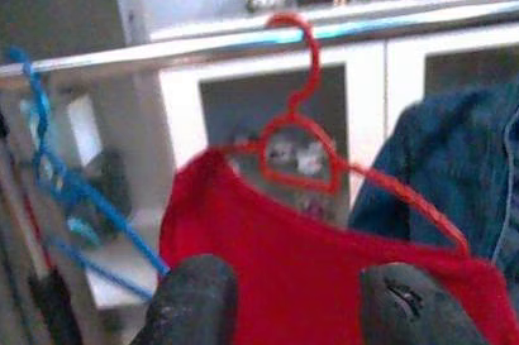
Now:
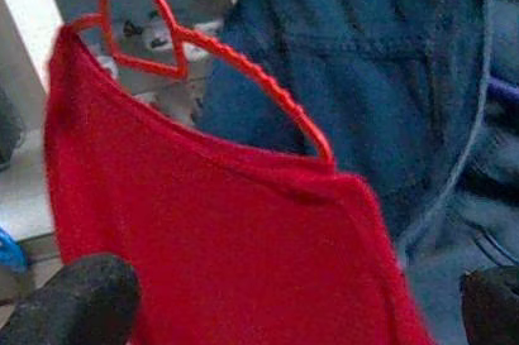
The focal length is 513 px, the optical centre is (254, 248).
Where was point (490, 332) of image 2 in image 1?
on the gripper
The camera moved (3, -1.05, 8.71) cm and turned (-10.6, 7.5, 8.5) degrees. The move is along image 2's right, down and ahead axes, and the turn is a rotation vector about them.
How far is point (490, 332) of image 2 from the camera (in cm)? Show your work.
Same point in image 1: it moves with the camera, so can't triangulate
Estimated depth: about 8.9 cm
